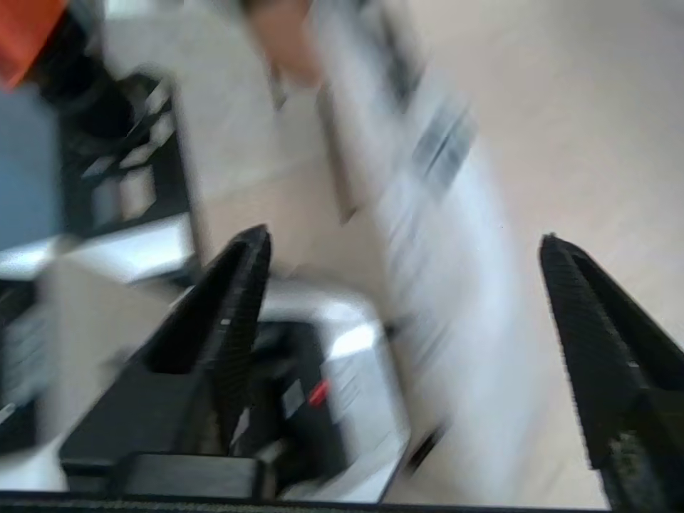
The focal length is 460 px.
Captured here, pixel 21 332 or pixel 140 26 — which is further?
pixel 140 26

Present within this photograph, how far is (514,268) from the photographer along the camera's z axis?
11.03 inches

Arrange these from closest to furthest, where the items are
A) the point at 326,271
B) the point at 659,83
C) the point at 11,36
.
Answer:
1. the point at 659,83
2. the point at 11,36
3. the point at 326,271

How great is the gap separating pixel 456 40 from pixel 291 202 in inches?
37.89

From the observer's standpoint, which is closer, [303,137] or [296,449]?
[296,449]

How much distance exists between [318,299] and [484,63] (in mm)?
601

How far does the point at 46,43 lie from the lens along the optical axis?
0.447 metres

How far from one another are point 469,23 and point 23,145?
980mm

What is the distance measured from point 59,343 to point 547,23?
403 millimetres

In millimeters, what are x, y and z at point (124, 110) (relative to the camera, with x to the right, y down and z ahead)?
(-255, -172, 549)

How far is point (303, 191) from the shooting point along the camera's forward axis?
4.262 feet

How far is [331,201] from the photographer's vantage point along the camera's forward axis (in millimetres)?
1268

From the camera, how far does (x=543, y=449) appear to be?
23.8 cm

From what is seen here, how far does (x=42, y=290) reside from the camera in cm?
25.3

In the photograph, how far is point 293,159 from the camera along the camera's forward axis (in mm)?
1347

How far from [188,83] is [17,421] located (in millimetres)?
1527

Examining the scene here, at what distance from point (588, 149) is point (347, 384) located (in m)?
0.607

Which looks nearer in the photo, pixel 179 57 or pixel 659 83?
pixel 659 83

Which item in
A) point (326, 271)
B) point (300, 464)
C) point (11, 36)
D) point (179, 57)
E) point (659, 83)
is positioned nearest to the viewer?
point (659, 83)

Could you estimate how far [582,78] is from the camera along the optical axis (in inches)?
12.83

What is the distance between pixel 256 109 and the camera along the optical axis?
4.747ft

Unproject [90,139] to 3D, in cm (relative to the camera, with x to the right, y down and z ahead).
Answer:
(-29.5, -13.8, 55.2)

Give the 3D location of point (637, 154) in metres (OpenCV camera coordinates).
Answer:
(0.200, -0.069, 0.295)
